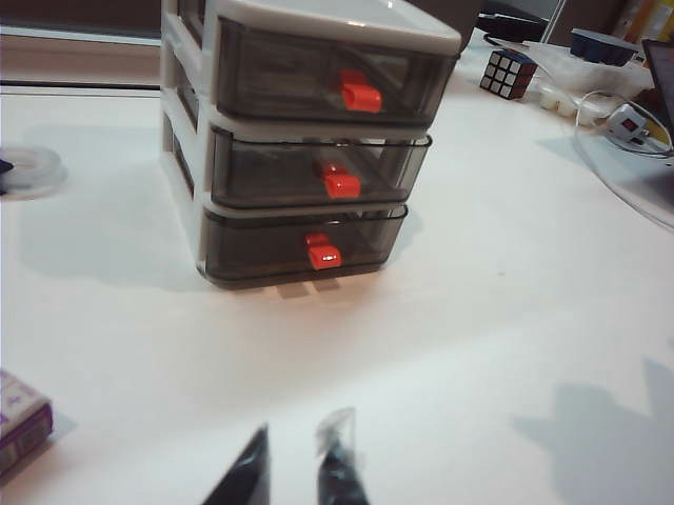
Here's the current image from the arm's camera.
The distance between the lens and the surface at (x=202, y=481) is 20 cm.
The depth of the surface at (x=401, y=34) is 24 cm.
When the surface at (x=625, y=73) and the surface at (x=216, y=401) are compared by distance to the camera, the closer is the surface at (x=216, y=401).
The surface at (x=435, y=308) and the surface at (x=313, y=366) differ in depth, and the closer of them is the surface at (x=313, y=366).
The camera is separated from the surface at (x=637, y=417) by 29 cm.
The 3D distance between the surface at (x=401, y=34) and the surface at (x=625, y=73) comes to 68 cm.
